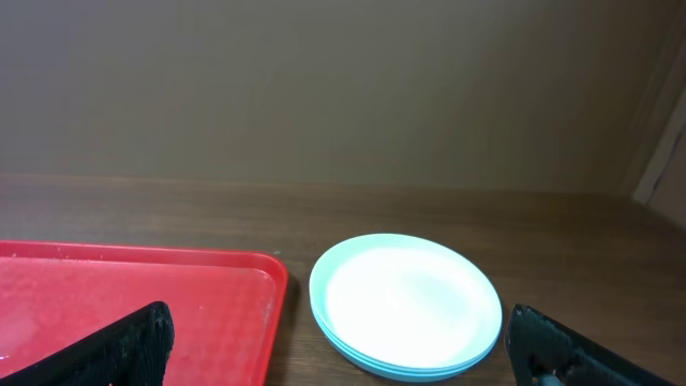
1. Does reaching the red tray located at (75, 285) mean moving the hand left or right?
left
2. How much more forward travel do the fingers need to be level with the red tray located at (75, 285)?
21.6 cm
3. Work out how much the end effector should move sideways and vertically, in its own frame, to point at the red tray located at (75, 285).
28.1 cm to the left / 17.0 cm down
